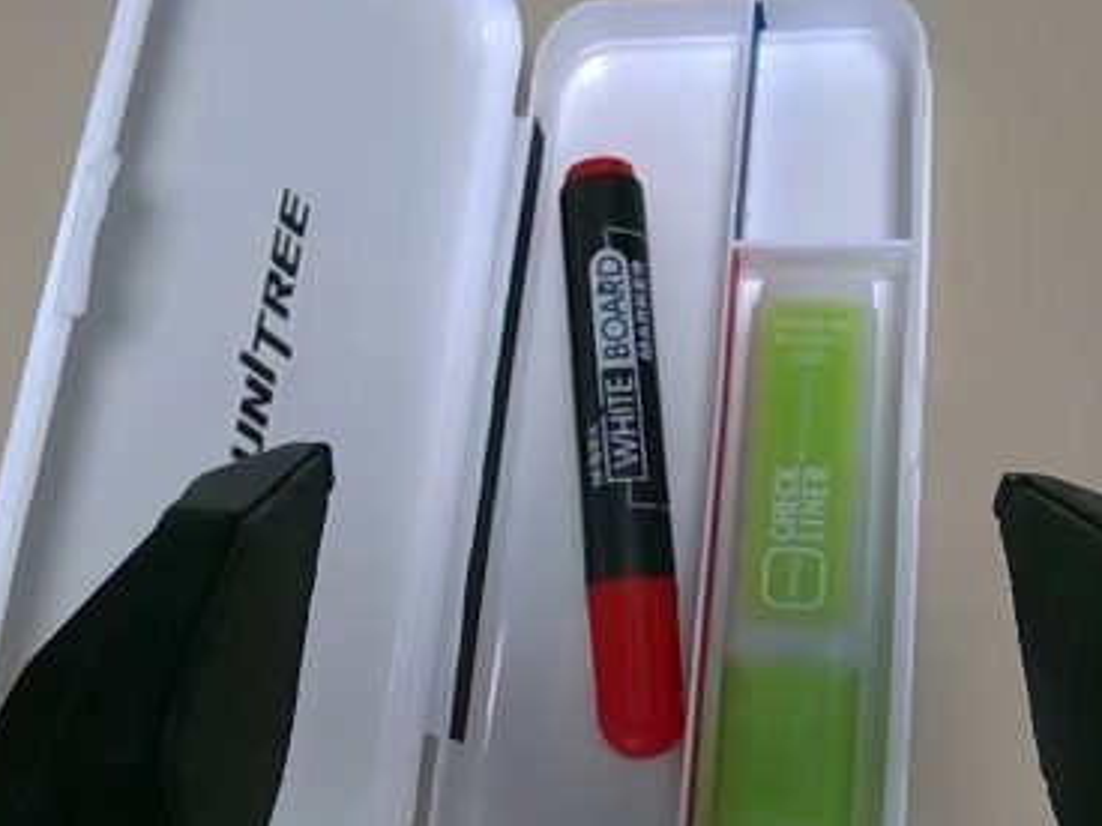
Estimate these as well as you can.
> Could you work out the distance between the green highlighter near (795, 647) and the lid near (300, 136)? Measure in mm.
135 millimetres.
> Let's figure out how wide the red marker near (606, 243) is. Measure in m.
0.016 metres.
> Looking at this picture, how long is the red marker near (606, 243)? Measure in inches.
4.9 inches.
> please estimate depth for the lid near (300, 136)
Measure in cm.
22.7 centimetres.
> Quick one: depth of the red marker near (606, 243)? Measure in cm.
24.8 centimetres.
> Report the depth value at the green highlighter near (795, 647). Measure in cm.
21.8 centimetres.
